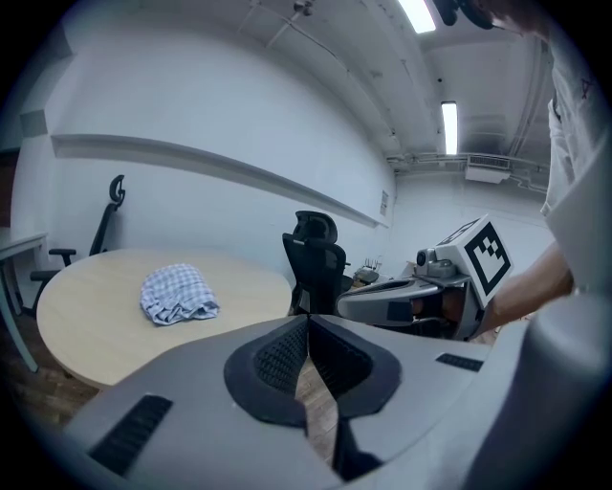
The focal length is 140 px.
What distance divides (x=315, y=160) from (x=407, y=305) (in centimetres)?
185.5

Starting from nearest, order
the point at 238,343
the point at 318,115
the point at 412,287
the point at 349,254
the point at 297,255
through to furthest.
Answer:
the point at 238,343 → the point at 412,287 → the point at 297,255 → the point at 318,115 → the point at 349,254

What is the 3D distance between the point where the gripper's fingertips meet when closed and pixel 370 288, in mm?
114

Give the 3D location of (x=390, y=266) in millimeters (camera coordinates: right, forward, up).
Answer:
(2232, 3565, -609)

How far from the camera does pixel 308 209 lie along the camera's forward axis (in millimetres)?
1857

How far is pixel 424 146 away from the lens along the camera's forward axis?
232.4 cm

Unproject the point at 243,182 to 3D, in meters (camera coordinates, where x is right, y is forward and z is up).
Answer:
(-0.618, 1.269, 0.595)

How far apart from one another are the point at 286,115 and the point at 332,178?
0.971m

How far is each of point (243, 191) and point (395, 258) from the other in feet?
12.469

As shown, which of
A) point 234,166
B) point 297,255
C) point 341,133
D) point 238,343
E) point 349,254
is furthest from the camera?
point 349,254

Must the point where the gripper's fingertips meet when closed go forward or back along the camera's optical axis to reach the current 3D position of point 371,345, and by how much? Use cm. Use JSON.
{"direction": "back", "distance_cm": 4.8}

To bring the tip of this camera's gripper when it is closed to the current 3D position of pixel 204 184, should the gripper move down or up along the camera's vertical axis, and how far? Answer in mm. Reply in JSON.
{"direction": "up", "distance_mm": 569}

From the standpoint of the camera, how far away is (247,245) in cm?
141.1

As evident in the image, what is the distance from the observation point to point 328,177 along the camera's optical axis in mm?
1813

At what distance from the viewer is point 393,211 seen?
11.925ft

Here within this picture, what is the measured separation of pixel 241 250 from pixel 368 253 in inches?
111.07

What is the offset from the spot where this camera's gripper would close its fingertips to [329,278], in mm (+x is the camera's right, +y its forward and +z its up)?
(117, 699, -141)

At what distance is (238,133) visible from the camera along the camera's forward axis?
1012 millimetres

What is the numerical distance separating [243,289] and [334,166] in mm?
1949

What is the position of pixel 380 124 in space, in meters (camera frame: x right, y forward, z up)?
(1.326, 2.041, 2.180)

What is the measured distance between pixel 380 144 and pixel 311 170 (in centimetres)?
226.0

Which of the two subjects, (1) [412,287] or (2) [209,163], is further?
(2) [209,163]

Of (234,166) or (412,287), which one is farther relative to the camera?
(234,166)

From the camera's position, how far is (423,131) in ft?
6.320

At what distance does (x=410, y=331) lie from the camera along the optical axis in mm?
132

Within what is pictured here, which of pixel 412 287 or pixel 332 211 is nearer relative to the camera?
pixel 412 287

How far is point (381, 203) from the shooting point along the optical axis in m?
3.043
